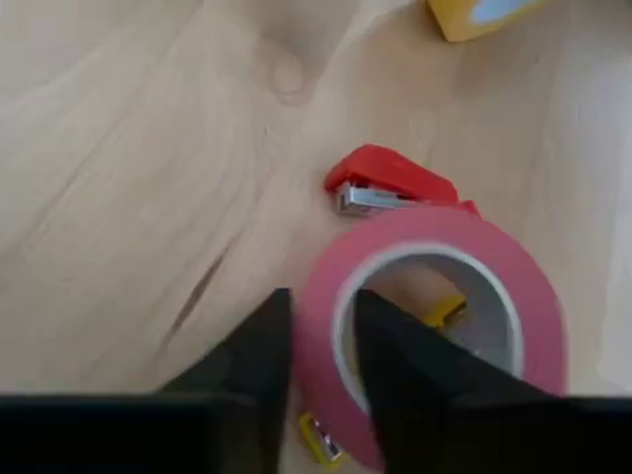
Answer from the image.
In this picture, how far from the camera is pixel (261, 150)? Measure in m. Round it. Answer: 0.13
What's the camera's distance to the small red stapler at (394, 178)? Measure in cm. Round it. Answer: 13
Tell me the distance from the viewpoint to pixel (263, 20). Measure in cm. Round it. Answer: 14
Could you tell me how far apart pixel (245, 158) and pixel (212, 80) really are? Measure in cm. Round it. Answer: 3
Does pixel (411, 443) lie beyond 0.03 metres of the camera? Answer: yes
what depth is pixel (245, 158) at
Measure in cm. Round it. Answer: 13
